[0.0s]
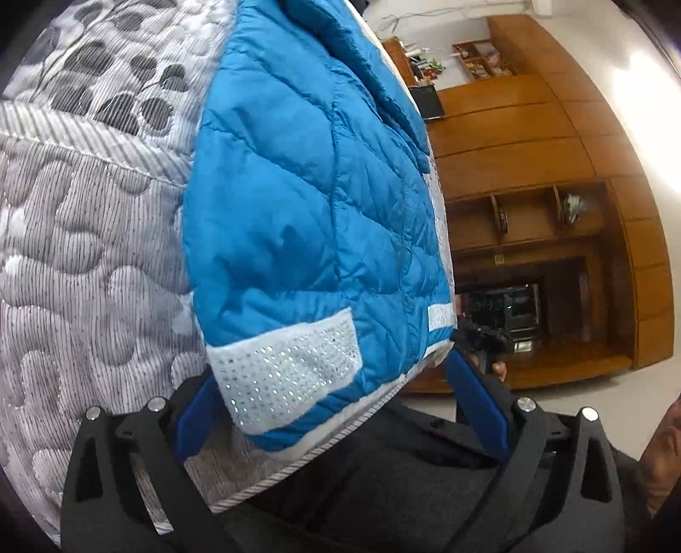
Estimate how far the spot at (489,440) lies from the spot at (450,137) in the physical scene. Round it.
223 cm
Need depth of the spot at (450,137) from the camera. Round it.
176 cm
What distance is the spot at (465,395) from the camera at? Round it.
10 cm
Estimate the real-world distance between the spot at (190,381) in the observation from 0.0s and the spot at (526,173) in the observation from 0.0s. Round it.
210 cm
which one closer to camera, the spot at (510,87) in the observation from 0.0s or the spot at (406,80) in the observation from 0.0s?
the spot at (510,87) in the observation from 0.0s
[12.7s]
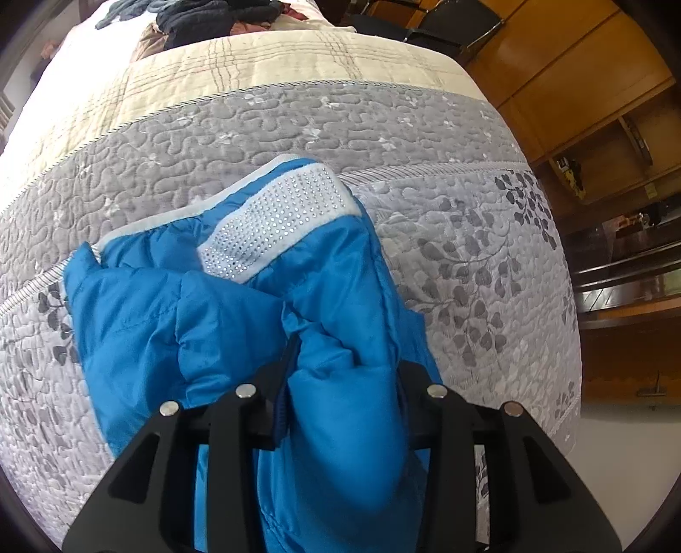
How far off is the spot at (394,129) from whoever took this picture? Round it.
28 cm
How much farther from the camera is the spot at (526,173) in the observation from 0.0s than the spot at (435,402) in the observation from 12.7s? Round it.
137 cm
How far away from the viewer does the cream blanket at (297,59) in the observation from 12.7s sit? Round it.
26 cm
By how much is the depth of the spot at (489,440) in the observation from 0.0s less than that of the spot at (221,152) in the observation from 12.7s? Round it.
14 cm
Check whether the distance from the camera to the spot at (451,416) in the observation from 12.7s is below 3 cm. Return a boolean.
false
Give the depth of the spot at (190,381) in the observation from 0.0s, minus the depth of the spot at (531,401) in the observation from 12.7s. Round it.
-20 cm
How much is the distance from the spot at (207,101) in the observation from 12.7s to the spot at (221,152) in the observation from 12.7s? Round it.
9 cm
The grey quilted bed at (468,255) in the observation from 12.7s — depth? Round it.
27 cm
